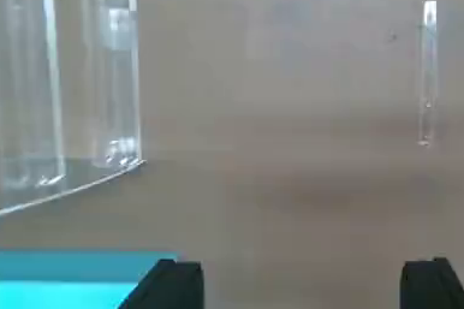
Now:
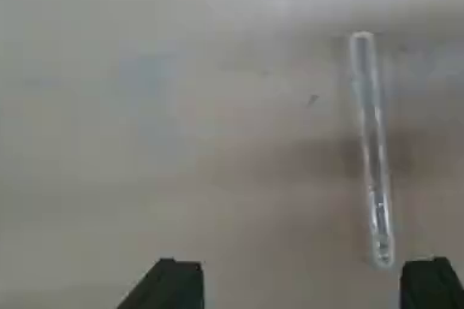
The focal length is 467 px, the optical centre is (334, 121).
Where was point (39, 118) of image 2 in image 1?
[219, 29]
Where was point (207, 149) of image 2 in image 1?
[325, 60]
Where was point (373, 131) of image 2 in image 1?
[430, 56]
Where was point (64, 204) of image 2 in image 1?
[221, 90]
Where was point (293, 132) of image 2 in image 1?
[381, 55]
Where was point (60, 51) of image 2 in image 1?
out of view
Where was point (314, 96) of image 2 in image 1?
[397, 34]
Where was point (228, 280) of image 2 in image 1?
[322, 153]
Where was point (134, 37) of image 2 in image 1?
out of view
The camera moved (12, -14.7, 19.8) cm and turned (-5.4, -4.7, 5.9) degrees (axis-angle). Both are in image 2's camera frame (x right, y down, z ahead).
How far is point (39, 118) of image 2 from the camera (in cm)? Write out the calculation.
In image 1: (219, 29)
Lens distortion: small
Without the rotation = (219, 29) rotated by (5.4, 4.7, -5.9) degrees = (246, -5)
Shift in x = 246 - 39 = 207 px
Pixels from centre = 246 - 334 = -88 px
Depth = (focal length × move right - pixels from centre × move ahead) / shift = (467 × 12 - (-88) × 19.8) / 207 = (5604 - (-1742.4)) / 207 = 7346.4 / 207 = 35.5 cm
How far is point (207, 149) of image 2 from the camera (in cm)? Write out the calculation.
In image 1: (325, 60)
Lens distortion: small
Without the rotation = (325, 60) rotated by (5.4, 4.7, -5.9) degrees = (355, 14)
Shift in x = 355 - 207 = 148 px
Pixels from centre = 355 - 334 = 21 px
Depth = (focal length × move right - pixels from centre × move ahead) / shift = (467 × 12 - 21 × 19.8) / 148 = (5604 - 415.8) / 148 = 5188.2 / 148 = 35.1 cm
